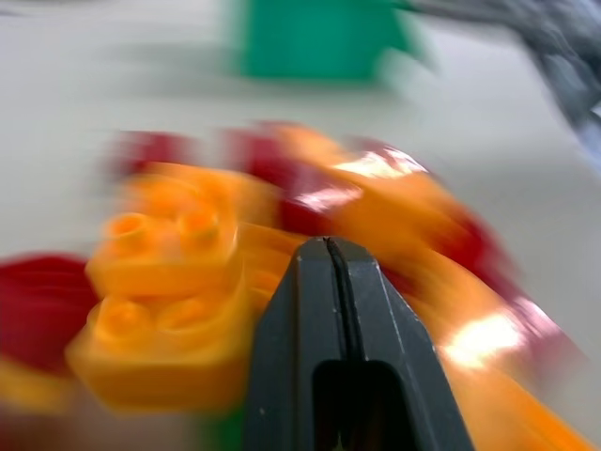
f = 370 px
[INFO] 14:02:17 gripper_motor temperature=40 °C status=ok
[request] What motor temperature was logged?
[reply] The logged motor temperature was 40 °C.
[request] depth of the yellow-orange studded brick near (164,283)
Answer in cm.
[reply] 9.5 cm
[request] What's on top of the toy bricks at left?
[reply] They have raised round studs on top.
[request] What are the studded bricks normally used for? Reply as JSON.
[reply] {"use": "building toy structures by snapping pieces together"}
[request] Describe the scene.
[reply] A dark gripper points into a pile of yellow-orange studded toy bricks and shiny red and orange items on a pale surface. A green object sits further back, with something dark and metallic at the top right. Much of the picture is blurry.
